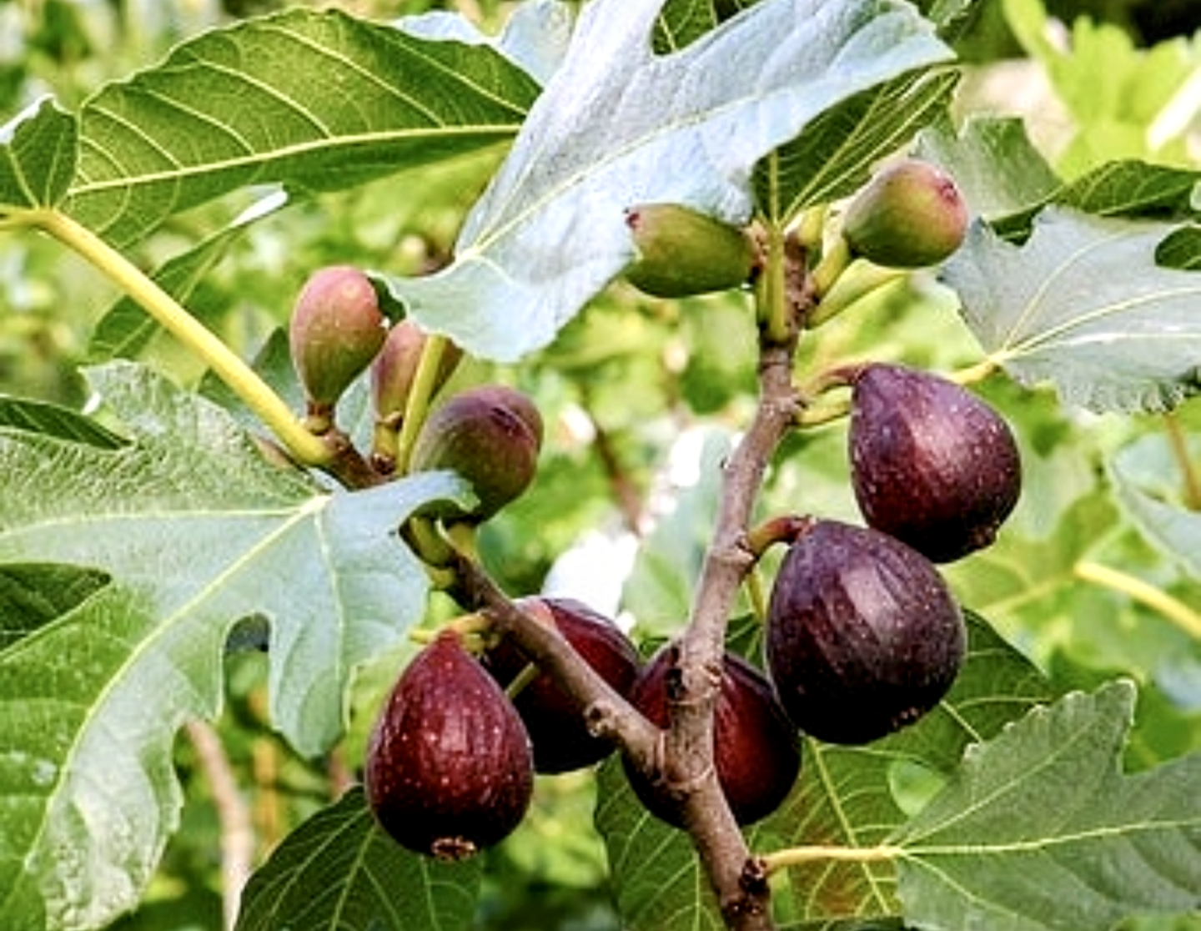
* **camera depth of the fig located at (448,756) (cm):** 87.5
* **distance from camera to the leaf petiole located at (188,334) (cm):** 92.7
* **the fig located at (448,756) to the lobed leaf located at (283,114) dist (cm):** 21.5
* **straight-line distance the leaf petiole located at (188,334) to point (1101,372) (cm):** 22.6
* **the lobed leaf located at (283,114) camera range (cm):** 101.4
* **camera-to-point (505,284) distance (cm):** 86.7
